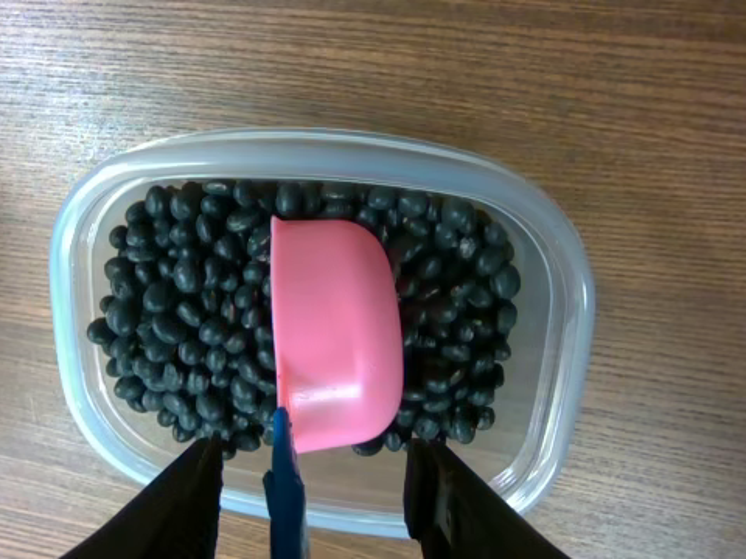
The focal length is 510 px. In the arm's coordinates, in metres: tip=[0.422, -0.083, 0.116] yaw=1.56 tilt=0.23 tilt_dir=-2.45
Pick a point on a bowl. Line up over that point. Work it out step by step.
Bowl: pixel (515, 455)
Going straight down, the gripper lands at: (344, 372)
Error right in the picture ~ 0.050 m
Error up in the picture ~ -0.032 m
Picture right, in the arm's axes = (cos(yaw), sin(yaw)) = (cos(1.56), sin(1.56)) = (0.011, 1.000)
Picture up, in the arm's axes = (-sin(yaw), cos(yaw)) = (-1.000, 0.011)
Move = error right * picture right + error up * picture up = 0.050 * (0.011, 1.000) + (-0.032) * (-1.000, 0.011) = (0.033, 0.050) m
New position = tip + move = (0.422, -0.083) + (0.033, 0.050) = (0.455, -0.033) m
Length of the move = sqrt(0.033**2 + 0.050**2) = 0.060 m
Lined up to begin with (within 0.02 m)? 0.060 >= 0.02, so no
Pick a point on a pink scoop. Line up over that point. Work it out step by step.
Pink scoop: pixel (334, 308)
Going straight down, the gripper lands at: (344, 372)
Error right in the picture ~ -0.003 m
Error up in the picture ~ 0.016 m
Picture right, in the arm's axes = (cos(yaw), sin(yaw)) = (cos(1.56), sin(1.56)) = (0.011, 1.000)
Picture up, in the arm's axes = (-sin(yaw), cos(yaw)) = (-1.000, 0.011)
Move = error right * picture right + error up * picture up = -0.003 * (0.011, 1.000) + 0.016 * (-1.000, 0.011) = (-0.016, -0.003) m
New position = tip + move = (0.422, -0.083) + (-0.016, -0.003) = (0.406, -0.086) m
Length of the move = sqrt((-0.016)**2 + (-0.003)**2) = 0.016 m
Lined up to begin with (within 0.02 m)? 0.016 < 0.02, so yes
